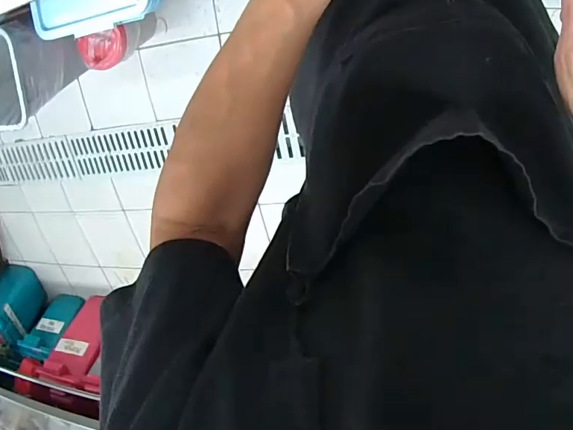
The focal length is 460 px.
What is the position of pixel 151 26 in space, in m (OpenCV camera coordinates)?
(-0.463, -0.558, 1.325)

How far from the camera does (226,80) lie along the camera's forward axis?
0.317 meters

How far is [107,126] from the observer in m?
1.604

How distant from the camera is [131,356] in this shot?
0.264 meters

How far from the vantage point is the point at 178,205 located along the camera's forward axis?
33.1cm

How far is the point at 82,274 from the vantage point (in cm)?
222.9

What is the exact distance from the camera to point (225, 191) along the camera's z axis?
33.4cm

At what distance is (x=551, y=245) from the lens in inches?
8.92

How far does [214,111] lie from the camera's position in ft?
1.048

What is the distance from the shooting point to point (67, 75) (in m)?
1.194
